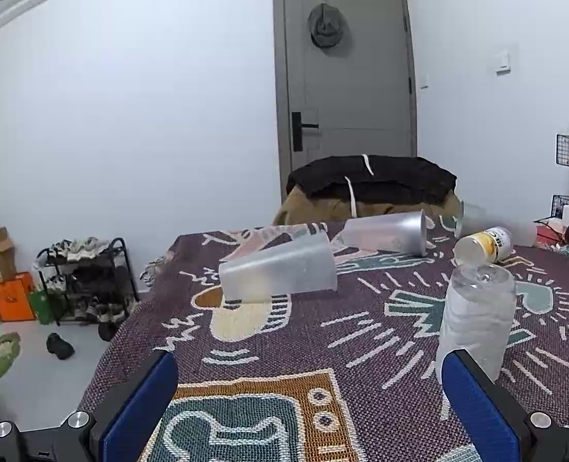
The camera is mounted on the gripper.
Camera distance of the spot at pixel (x=545, y=123)? In meters, please. Roughly is fine.
0.8

Compute the depth of the spot at pixel (x=39, y=213) in camera coordinates. In meters, please. Roughly is fine.
1.7

How much distance separates the camera from the spot at pixel (x=143, y=155)? In meters, please. Roughly is fine.
1.7

Distance of the spot at pixel (x=64, y=107) from camera < 0.6 metres? Answer yes or no.
No.

Where along the depth axis is the spot at pixel (x=126, y=294), counting from the camera? In meters, please. Roughly is fine.
1.8

Please determine whether the spot at pixel (x=467, y=447) is closer to the camera than the spot at pixel (x=493, y=404). Answer yes or no.
No.

Give an estimate of the distance between the spot at pixel (x=467, y=447) and the spot at pixel (x=64, y=107). In meters, please. Roughly is fine.
2.3

